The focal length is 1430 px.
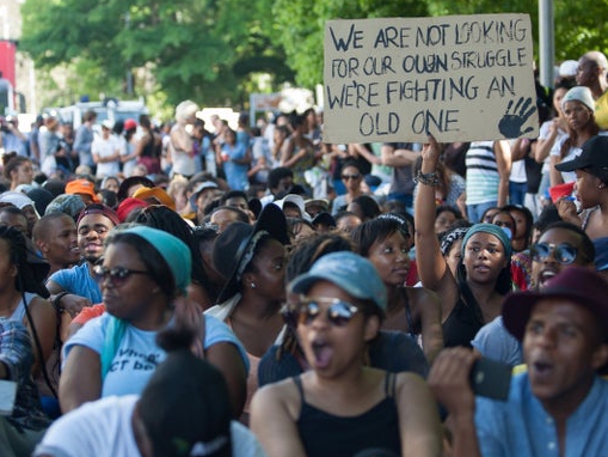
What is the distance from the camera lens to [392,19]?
8.87 m

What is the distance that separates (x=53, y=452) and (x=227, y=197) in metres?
7.40

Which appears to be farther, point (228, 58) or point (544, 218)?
point (228, 58)

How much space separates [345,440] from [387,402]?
0.20m

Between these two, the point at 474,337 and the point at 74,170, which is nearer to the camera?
the point at 474,337

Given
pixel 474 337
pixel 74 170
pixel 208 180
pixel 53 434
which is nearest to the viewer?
pixel 53 434

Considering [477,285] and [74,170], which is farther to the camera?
[74,170]

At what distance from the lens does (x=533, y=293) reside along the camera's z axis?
188 inches

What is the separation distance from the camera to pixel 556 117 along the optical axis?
13.3 m

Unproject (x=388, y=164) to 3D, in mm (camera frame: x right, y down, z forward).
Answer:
(865, -652, 14658)

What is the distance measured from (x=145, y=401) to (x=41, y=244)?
532 cm

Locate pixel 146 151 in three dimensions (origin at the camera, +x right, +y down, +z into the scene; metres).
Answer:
(-2.76, -1.35, 25.05)

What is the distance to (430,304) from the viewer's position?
22.5ft

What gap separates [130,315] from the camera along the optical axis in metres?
5.58

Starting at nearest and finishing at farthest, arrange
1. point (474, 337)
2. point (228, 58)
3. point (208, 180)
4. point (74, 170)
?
point (474, 337) < point (208, 180) < point (74, 170) < point (228, 58)

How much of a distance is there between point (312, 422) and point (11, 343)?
6.17ft

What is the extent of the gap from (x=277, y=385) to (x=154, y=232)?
1.03 m

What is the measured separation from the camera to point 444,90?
344 inches

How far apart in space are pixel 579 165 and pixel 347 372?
336 centimetres

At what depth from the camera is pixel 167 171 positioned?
2617 cm

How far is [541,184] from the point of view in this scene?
13.6 metres

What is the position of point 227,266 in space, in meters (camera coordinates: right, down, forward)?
(-0.38, 0.19, 7.16)

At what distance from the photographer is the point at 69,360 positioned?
559 cm
